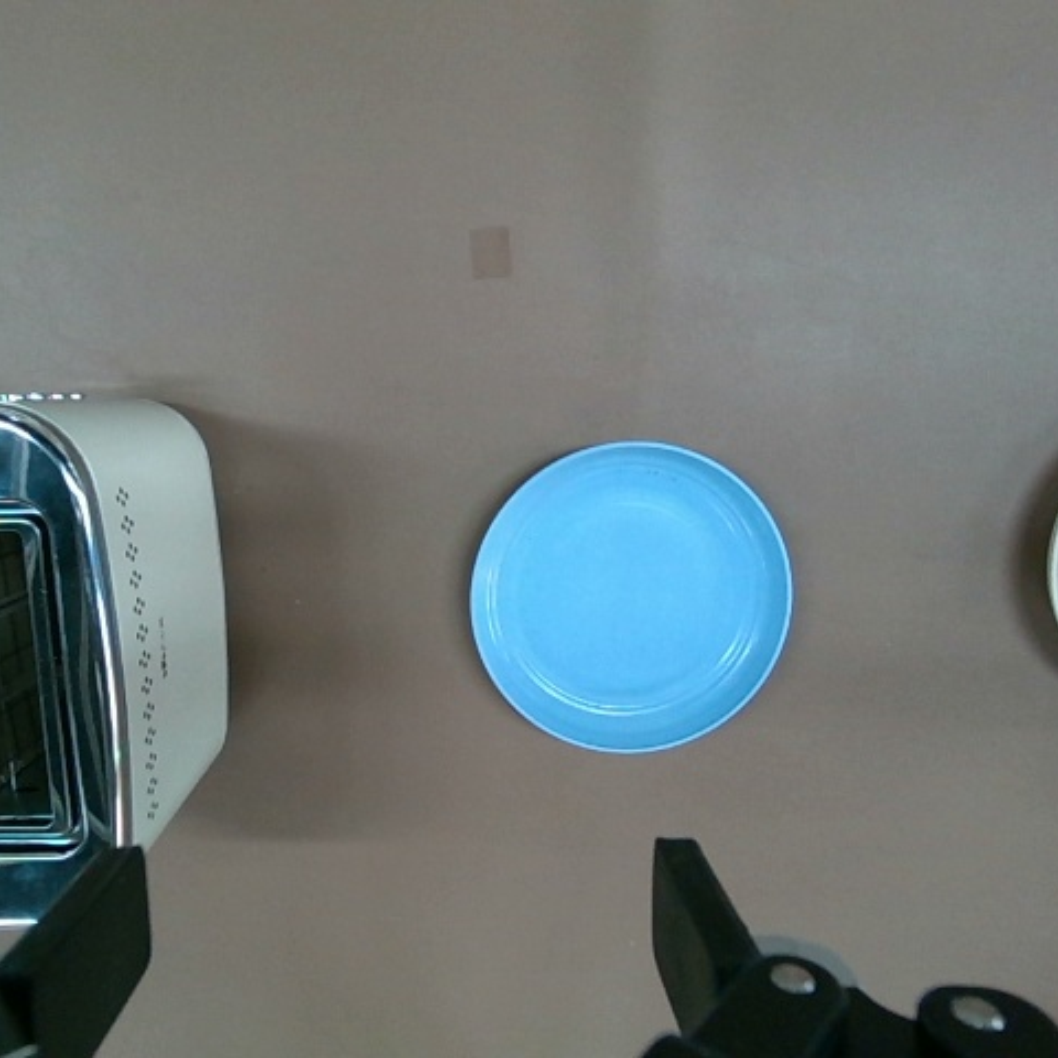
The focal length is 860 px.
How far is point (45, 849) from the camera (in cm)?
39.3
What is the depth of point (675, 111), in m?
0.50
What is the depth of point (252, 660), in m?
0.56
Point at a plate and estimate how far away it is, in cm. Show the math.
Position in the image: (633, 574)
Endpoints: (518, 710), (744, 484)
Span in pixels = sqrt((744 - 518)**2 + (710 - 484)**2) = 320 px
Real span ~ 19.8 cm
Distance from the camera = focal length * real span / span in pixels = 860 * 19.8 / 320 = 53.2 cm
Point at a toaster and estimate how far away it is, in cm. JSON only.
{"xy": [49, 519], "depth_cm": 36.5}
